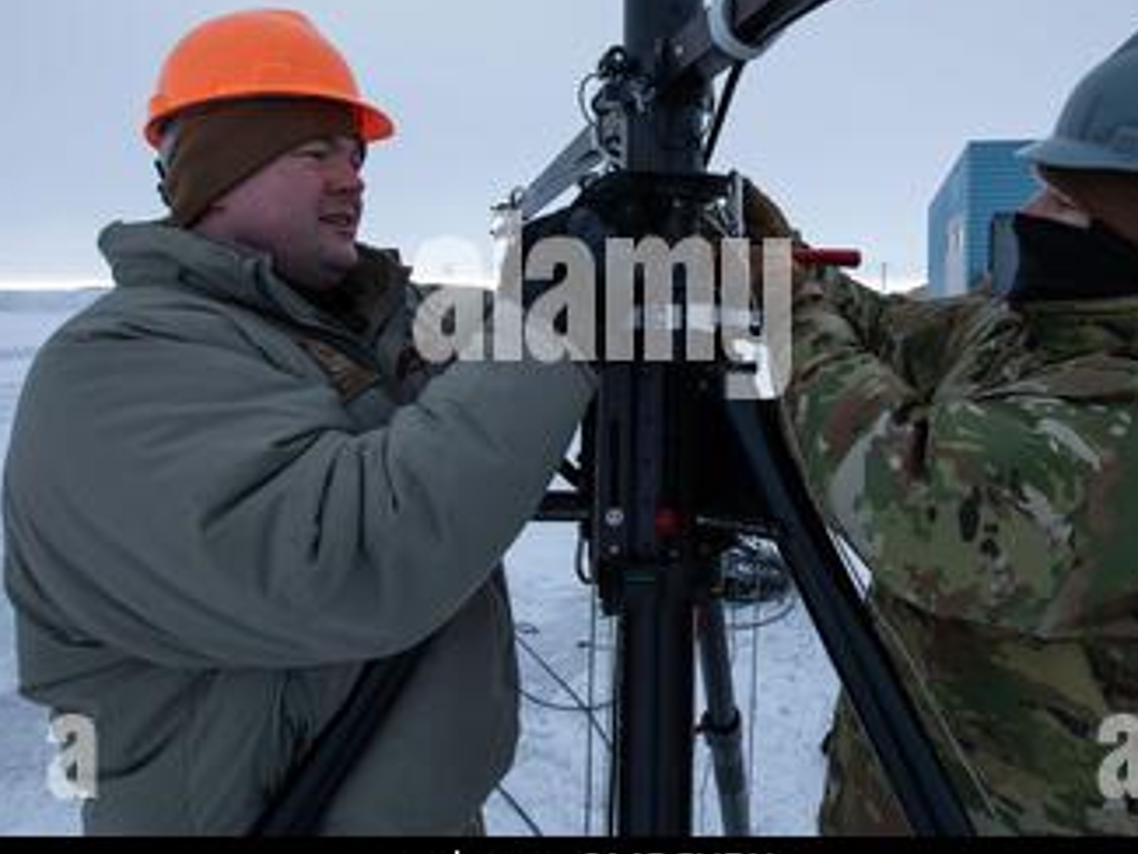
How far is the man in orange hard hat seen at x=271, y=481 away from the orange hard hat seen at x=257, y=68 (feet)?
Roughly 1.9 feet
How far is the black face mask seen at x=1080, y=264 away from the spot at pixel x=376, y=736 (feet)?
Roughly 3.3 feet
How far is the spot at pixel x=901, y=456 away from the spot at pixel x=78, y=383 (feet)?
Roughly 2.8 feet
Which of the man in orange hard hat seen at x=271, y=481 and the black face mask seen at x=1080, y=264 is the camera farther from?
The black face mask
